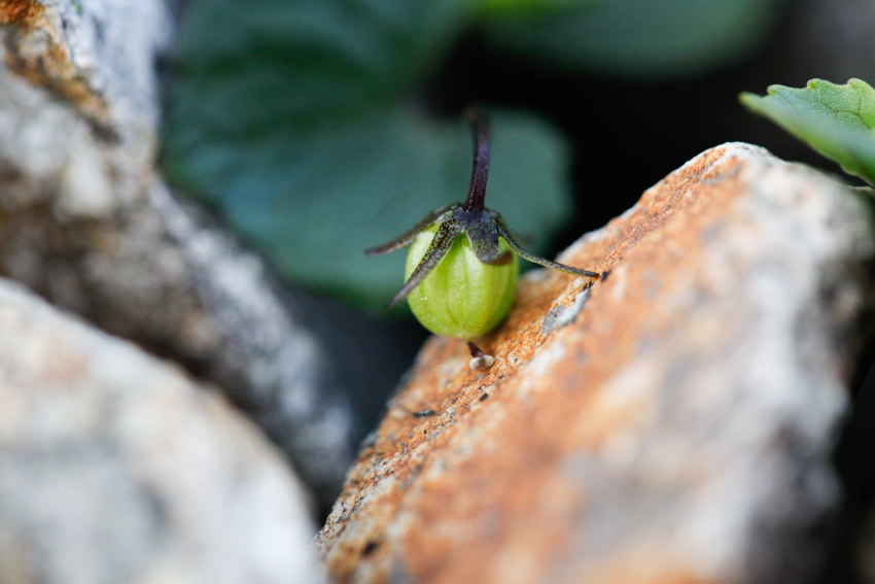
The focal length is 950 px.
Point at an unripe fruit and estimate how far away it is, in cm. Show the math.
Location: (463, 261)
Opposite edges: (471, 368), (482, 114)
Size in the image = sqrt((482 - 471)^2 + (368 - 114)^2) = 254 px
Actual size ≈ 1.5 cm
Depth = focal length * actual size / size in the image = 950 * 1.5 / 254 = 5.6 cm
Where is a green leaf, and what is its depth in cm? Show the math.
Location: (374, 191)
Opposite edges: (182, 181), (565, 172)
Size in the image = sqrt((565 - 182)^2 + (181 - 172)^2) = 383 px
Actual size ≈ 3.3 cm
Depth = focal length * actual size / size in the image = 950 * 3.3 / 383 = 8.2 cm
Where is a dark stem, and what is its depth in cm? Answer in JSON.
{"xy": [478, 160], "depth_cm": 5.8}
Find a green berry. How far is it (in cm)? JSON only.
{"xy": [461, 288], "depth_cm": 5.5}
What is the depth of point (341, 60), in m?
0.085
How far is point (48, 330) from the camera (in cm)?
5.2
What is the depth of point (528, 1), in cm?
8.7
